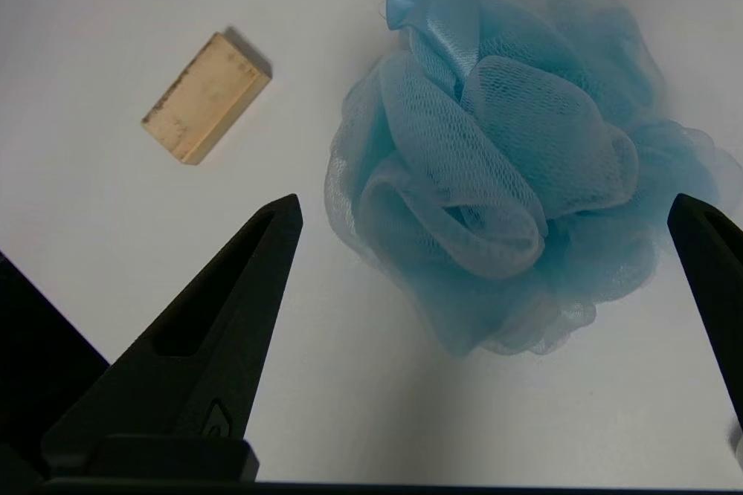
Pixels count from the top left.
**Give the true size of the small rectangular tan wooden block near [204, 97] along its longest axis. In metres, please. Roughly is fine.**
It's 0.07 metres long.

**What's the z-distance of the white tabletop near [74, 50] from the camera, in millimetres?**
Somewhere near 251 millimetres.

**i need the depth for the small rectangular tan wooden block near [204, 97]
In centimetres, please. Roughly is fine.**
I'd say 24 centimetres.

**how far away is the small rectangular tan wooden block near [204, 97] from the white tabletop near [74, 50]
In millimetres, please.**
83 millimetres

